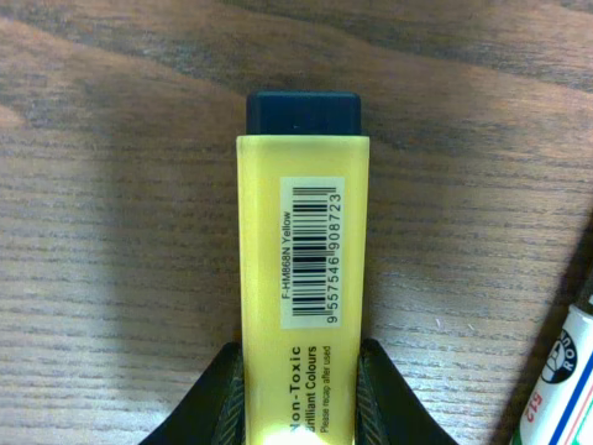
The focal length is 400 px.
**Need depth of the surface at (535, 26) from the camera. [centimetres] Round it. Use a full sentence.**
In camera coordinates, the surface at (535, 26) has a depth of 9 cm.

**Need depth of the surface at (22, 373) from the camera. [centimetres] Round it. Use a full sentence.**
The camera's distance to the surface at (22, 373) comes out to 10 cm.

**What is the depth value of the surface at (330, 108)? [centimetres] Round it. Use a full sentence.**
The z-distance from the camera to the surface at (330, 108) is 8 cm.

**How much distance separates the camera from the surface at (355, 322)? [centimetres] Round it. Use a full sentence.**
In camera coordinates, the surface at (355, 322) has a depth of 8 cm.

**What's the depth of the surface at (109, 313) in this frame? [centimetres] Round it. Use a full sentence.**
Relative to the camera, the surface at (109, 313) sits at a depth of 10 cm.

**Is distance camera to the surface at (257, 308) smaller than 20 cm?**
yes

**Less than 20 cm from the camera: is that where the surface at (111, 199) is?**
yes

